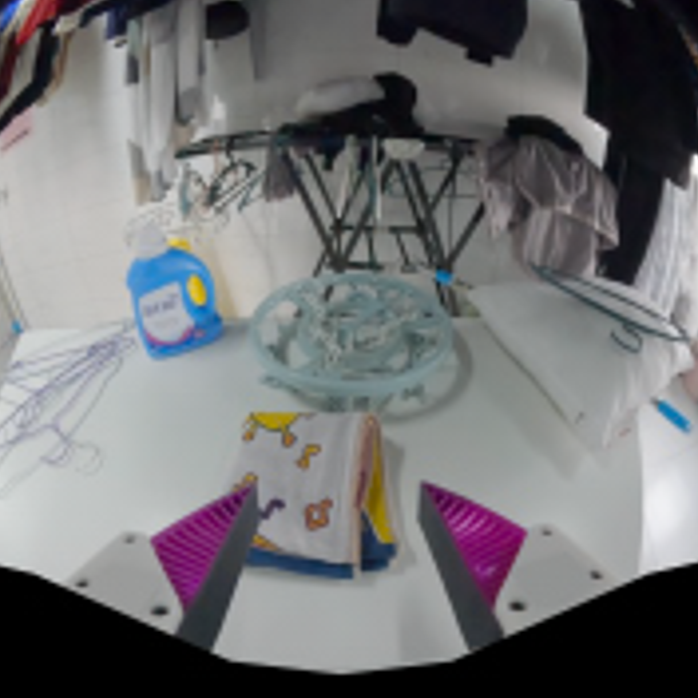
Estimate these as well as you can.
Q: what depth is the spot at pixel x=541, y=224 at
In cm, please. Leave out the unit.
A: 95
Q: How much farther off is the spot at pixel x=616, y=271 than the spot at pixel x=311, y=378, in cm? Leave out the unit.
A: 63
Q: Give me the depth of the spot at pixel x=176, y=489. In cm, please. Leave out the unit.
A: 36
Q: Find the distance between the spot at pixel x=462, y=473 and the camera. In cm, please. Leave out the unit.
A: 40
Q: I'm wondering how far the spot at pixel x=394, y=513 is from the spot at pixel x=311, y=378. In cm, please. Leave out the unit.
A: 19
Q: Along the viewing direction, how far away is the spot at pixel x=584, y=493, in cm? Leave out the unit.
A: 36
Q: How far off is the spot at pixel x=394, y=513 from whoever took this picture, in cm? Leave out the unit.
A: 36
